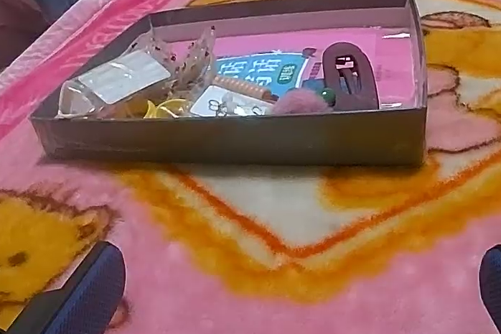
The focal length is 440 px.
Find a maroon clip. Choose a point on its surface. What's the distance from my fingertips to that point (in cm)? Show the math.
Where the fingertips would meet: at (305, 247), depth ~ 12.9 cm
Maroon clip: at (347, 71), depth ~ 30.2 cm
Ahead = object depth - fingertip depth = 30.2 - 12.9 = 17.3 cm
Right of the fingertips ~ 3.1 cm
Down from the fingertips ~ -7.4 cm
Straight-line distance = sqrt(ahead**2 + right**2 + down**2) = sqrt(17.3**2 + 3.1**2 + (-7.4)**2) = 19.1 cm
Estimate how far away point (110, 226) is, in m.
0.246
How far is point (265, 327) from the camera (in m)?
0.181
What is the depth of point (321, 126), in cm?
25.9
